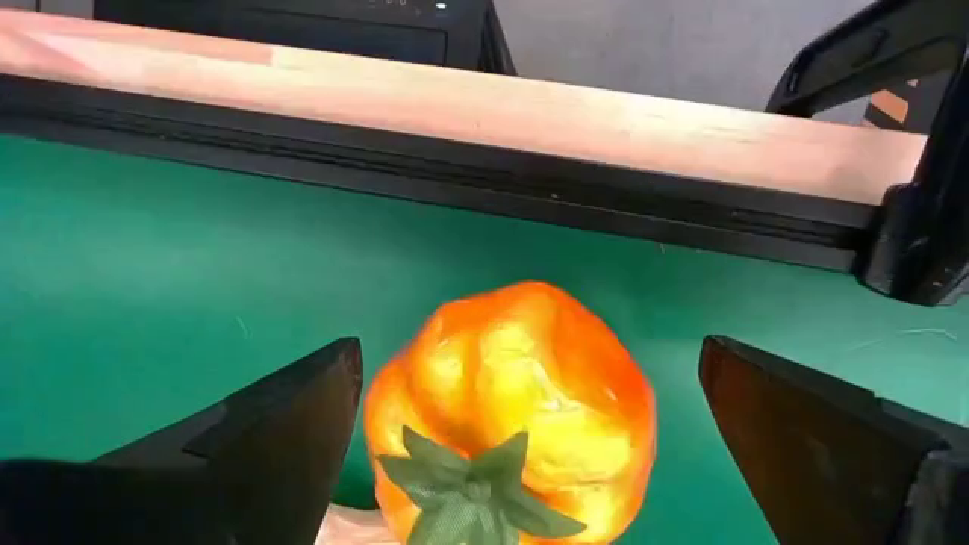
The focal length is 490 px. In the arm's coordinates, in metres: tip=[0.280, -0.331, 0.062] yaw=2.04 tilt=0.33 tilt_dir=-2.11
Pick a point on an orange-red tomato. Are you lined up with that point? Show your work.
Orange-red tomato: at (515, 401)
Spot straight below the gripper: (541, 350)
Offset right in the picture ≈ -0.005 m
Offset up in the picture ≈ -0.011 m
Picture right, in the arm's axes = (cos(yaw), sin(yaw)) = (cos(2.04), sin(2.04)) = (-0.452, 0.892)
Picture up, in the arm's axes = (-sin(yaw), cos(yaw)) = (-0.892, -0.452)
Move = offset right × picture right + offset up × picture up = -0.005 × (-0.452, 0.892) + (-0.011) × (-0.892, -0.452) = (0.012, 0.001) m
Target = tip + move = (0.280, -0.331) + (0.012, 0.001) = (0.292, -0.330) m
Distance to move = √(0.012² + 0.001²) = 0.012 m
Lined up (within 0.02 m)? 0.012 < 0.02, so yes
